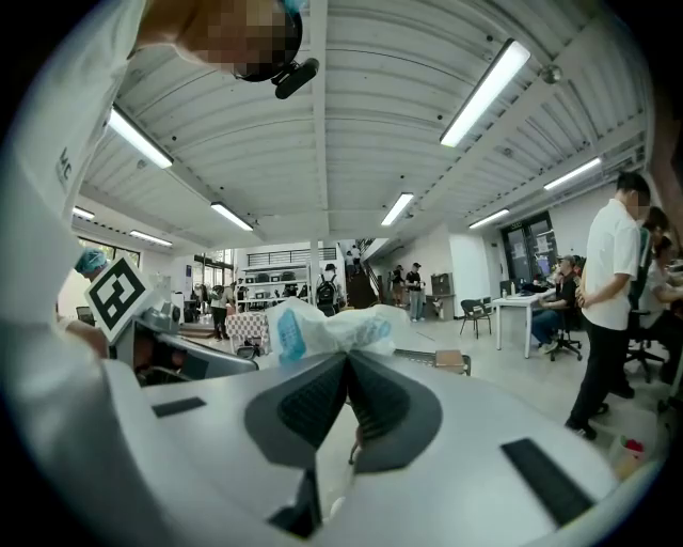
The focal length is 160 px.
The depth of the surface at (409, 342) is 2.9 m.
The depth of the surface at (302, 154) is 1.8 m.
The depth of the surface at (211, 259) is 5.3 m.
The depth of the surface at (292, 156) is 1.8 m.
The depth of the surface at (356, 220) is 4.1 m.
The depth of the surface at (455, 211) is 3.6 m.
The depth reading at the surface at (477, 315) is 2.5 m.
